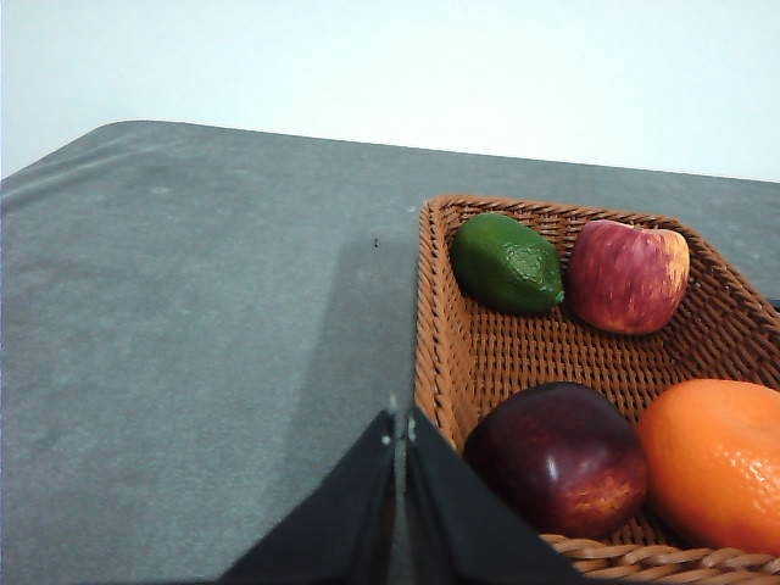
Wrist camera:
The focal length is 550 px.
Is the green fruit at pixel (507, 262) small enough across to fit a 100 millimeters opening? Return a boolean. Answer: true
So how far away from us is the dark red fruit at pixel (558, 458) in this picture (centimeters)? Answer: Estimated at 20 centimeters.
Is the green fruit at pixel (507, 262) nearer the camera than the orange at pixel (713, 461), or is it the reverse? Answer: The orange is closer to the camera.
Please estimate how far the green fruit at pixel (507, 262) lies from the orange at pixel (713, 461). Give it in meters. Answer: ~0.17 meters
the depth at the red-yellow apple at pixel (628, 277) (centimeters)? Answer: About 33 centimeters from the camera.
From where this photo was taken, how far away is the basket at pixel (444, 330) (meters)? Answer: Roughly 0.26 meters.
